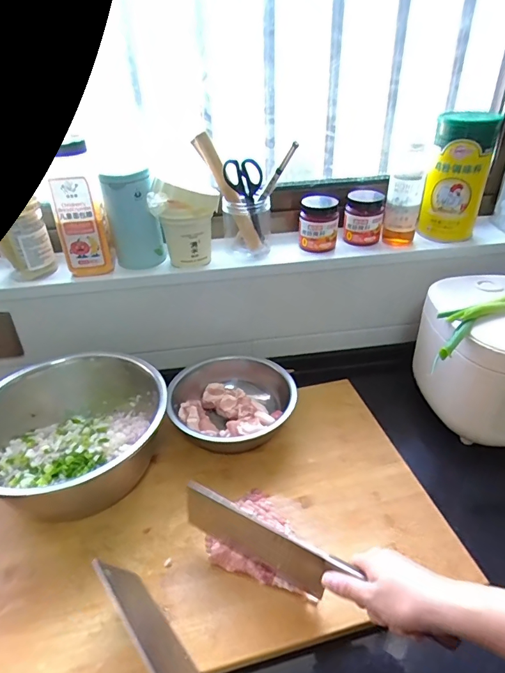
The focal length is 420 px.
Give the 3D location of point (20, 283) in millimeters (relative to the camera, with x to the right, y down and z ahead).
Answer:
(-388, -88, 705)

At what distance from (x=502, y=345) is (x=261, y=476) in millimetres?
373

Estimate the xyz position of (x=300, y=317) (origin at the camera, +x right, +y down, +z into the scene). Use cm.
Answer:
(9.2, -3.6, 80.2)

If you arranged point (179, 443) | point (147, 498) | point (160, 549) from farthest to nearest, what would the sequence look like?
point (179, 443) > point (147, 498) > point (160, 549)

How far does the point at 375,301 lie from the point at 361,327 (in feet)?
0.198

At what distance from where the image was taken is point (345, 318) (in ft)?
2.663

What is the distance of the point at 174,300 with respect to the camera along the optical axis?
75.2 centimetres

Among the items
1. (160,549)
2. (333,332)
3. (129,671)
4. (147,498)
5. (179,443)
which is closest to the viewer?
(129,671)

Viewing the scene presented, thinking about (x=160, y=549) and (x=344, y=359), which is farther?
(x=344, y=359)

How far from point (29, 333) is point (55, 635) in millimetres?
465

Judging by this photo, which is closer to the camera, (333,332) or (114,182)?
(114,182)

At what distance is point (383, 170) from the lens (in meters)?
0.878

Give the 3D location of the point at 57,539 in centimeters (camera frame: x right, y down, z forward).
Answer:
(-25.2, 26.3, 54.5)

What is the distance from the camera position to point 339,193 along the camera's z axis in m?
0.776

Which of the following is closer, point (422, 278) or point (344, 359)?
point (422, 278)

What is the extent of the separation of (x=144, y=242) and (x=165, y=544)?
0.480m

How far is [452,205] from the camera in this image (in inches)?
28.30

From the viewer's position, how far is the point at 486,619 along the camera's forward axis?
0.324 m

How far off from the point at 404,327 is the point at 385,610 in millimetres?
562

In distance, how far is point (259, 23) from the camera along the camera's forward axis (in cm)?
73.6

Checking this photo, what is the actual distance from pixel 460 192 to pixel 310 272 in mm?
283

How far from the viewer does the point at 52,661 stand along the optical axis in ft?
1.417

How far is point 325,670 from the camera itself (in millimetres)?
432
